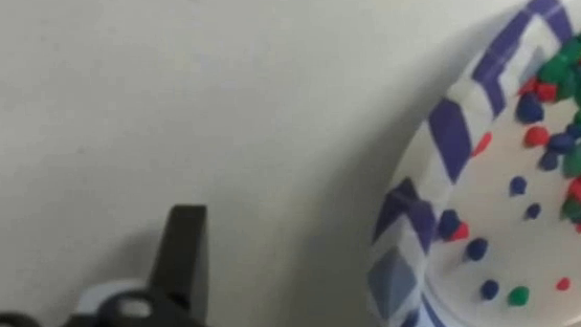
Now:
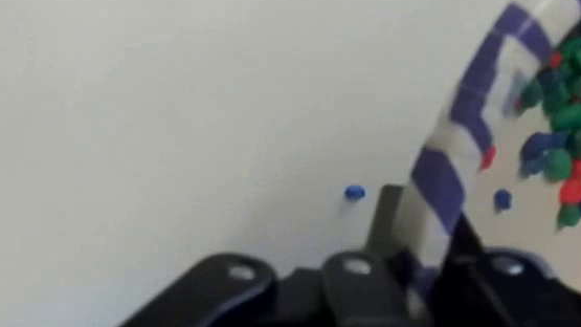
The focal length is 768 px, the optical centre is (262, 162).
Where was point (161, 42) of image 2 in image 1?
out of view
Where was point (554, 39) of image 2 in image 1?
moved
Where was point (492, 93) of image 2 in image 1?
moved
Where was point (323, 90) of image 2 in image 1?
[145, 130]
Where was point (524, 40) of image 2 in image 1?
moved
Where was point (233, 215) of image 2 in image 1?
out of view
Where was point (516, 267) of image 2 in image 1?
on the gripper
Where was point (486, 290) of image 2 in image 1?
on the gripper
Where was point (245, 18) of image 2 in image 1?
out of view
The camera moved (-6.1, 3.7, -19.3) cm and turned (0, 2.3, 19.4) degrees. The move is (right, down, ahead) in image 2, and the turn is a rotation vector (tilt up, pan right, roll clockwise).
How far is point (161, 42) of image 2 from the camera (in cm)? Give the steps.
In image 1: out of view, so can't triangulate
Depth ≈ 31.3 cm
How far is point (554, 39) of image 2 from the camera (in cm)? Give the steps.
In image 1: it moved, so can't triangulate
Depth ≈ 12.7 cm
